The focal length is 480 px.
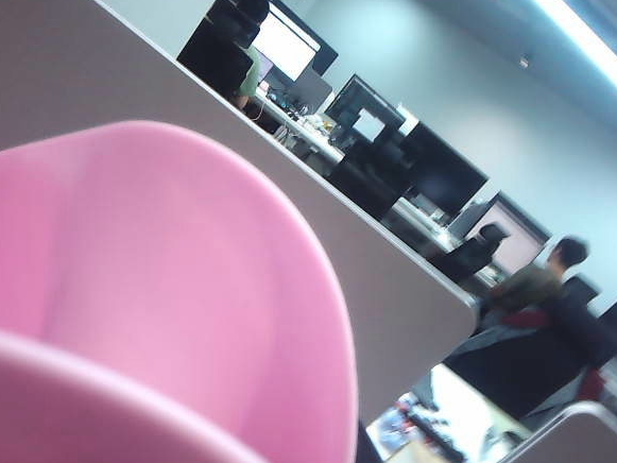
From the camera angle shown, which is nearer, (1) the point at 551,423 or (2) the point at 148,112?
(2) the point at 148,112

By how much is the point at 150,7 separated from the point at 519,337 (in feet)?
6.412

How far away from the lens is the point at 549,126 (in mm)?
4343

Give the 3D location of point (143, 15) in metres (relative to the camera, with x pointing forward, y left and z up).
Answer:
(1.735, 0.595, 0.782)

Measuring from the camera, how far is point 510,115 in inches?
175.01

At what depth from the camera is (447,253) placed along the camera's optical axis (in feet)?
11.039

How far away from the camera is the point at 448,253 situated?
3.332 m

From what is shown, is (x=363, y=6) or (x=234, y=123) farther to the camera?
(x=363, y=6)

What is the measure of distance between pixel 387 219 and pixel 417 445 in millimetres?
2766

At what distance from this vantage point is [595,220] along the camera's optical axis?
414.9cm

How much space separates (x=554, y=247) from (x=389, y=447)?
2.879 meters

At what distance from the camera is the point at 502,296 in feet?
10.511

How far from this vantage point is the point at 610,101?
421.7 cm

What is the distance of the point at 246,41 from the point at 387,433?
6.077 feet

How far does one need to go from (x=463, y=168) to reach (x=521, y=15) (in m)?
2.123

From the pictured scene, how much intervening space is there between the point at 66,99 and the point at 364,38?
4836 mm

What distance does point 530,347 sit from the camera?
2028 mm

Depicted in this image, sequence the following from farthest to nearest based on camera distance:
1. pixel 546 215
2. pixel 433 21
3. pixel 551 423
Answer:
pixel 433 21 > pixel 546 215 > pixel 551 423

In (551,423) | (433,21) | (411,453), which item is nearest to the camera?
(551,423)

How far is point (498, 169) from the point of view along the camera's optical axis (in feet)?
14.476

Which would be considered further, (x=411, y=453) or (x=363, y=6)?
(x=363, y=6)

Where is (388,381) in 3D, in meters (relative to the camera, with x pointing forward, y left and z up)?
(0.671, -0.110, -0.207)

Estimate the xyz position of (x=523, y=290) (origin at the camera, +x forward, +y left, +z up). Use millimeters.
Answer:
(3161, -1389, -381)
